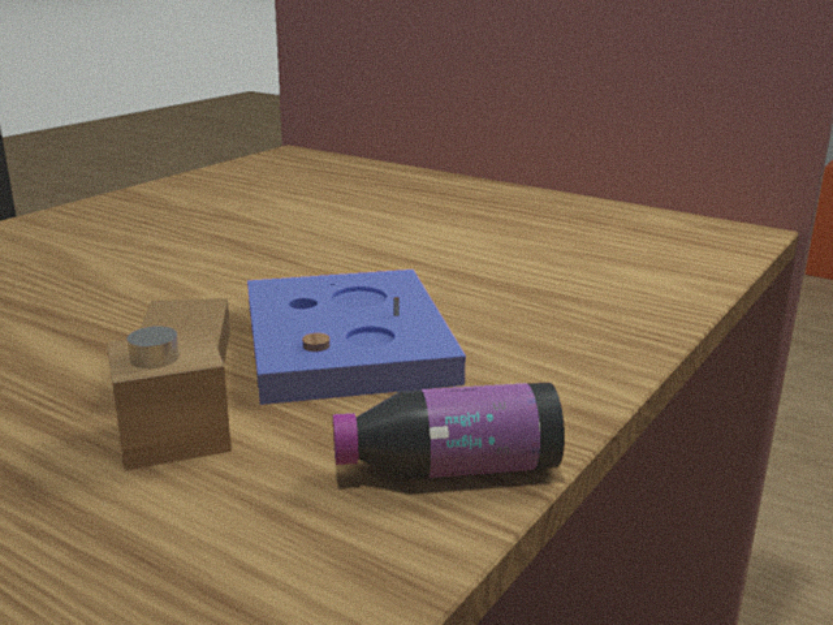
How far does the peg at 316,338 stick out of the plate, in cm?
0.6
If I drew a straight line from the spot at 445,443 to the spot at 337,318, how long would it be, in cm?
21.7
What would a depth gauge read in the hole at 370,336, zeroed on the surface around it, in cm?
0.5
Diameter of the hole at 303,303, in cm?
2.4
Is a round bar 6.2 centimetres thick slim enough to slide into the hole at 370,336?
no
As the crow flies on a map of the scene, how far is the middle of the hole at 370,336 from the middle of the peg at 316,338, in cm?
4.3
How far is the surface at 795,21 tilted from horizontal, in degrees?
90
